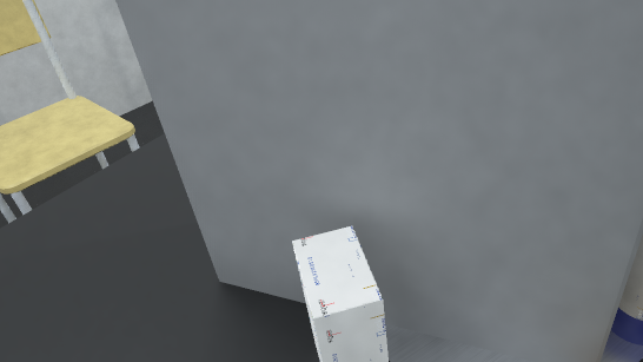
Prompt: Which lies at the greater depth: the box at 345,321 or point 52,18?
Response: Point 52,18 is farther.

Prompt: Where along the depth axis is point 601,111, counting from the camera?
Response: 370 millimeters.

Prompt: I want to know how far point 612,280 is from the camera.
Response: Around 449 millimeters.

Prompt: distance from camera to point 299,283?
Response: The camera is 652 millimeters from point 299,283.

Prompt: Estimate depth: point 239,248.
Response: Estimated at 661 millimeters.

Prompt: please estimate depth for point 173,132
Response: 586 millimeters.

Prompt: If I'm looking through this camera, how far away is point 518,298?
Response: Roughly 512 millimeters.

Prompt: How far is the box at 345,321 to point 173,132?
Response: Just about 274 millimeters.

